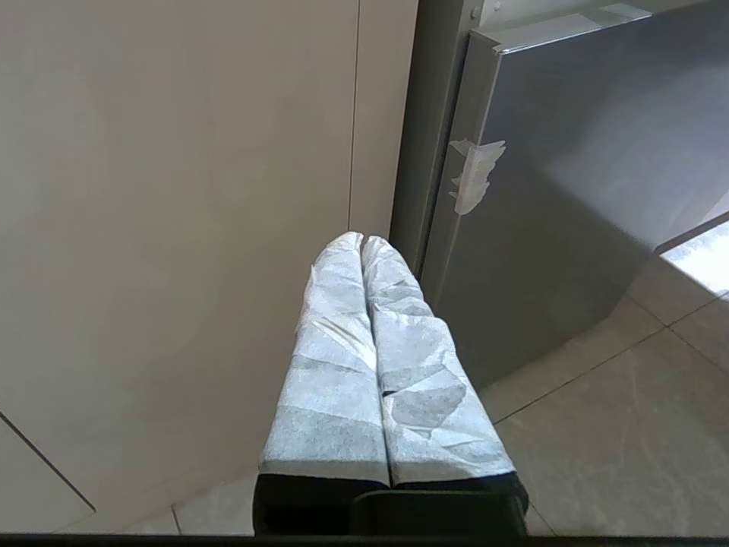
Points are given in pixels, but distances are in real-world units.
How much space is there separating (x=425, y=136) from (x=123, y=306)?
407 millimetres

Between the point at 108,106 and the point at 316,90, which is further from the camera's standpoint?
the point at 316,90

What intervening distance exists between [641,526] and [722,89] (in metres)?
0.789

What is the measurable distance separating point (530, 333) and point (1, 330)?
94.1cm

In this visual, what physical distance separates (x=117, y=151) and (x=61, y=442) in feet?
1.447

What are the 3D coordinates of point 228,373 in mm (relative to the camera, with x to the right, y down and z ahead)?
(-205, 151, 733)

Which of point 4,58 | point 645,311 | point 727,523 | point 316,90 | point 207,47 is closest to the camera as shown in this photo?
point 4,58

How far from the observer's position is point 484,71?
0.507m

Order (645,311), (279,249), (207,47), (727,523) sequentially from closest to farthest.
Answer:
1. (207,47)
2. (279,249)
3. (727,523)
4. (645,311)

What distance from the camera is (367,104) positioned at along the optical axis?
543 mm

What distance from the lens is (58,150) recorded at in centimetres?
38.9

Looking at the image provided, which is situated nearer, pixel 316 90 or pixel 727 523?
pixel 316 90

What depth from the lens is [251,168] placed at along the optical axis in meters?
0.512

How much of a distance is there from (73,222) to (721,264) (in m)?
1.712

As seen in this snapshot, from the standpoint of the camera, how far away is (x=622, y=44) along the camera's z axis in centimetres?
57.6

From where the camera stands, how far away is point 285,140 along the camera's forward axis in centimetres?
51.4

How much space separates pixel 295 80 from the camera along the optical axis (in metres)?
0.474

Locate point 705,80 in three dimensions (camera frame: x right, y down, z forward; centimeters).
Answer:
(47.3, -26.9, 74.3)

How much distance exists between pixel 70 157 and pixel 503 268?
0.614 m

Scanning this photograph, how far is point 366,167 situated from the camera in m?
0.607

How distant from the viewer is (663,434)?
1148mm

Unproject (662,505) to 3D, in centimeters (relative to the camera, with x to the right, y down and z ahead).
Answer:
(59.1, 46.4, 104.2)

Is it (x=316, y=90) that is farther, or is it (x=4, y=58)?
(x=316, y=90)
